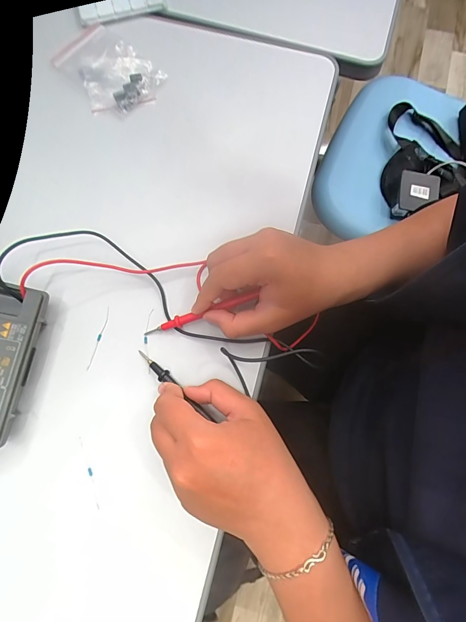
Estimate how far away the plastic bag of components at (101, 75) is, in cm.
36.1
